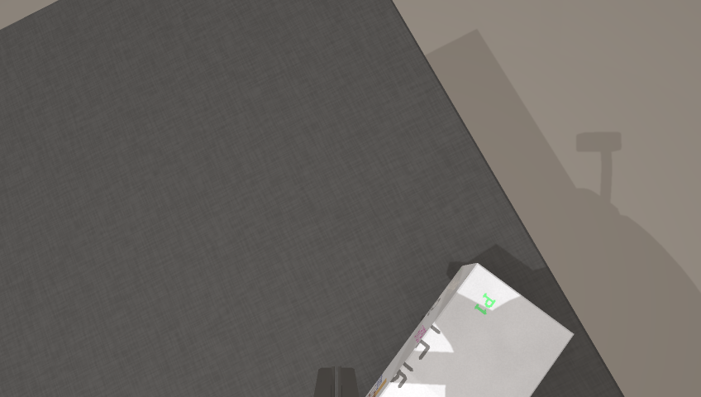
Is the box at x=475, y=344 nearer than 0.15 metres to the camera or not?
(1) Yes
(2) No
2
depth from camera for the surface at x=209, y=254
(1) 0.31 metres
(2) 0.07 metres
(3) 0.14 metres
1
farther from camera: the surface at x=169, y=384 or the surface at x=597, y=72?
(1) the surface at x=169, y=384
(2) the surface at x=597, y=72
2
What's the z-distance of the surface at x=488, y=2 from the camera?
(1) 1.23 metres
(2) 2.22 metres
(3) 0.69 metres
1
Okay, the surface at x=627, y=176 versus the surface at x=97, y=173: which one's closer to the camera?
(1) the surface at x=97, y=173
(2) the surface at x=627, y=176
1
Say the depth of the surface at x=145, y=169.
(1) 0.21 metres
(2) 0.32 metres
2
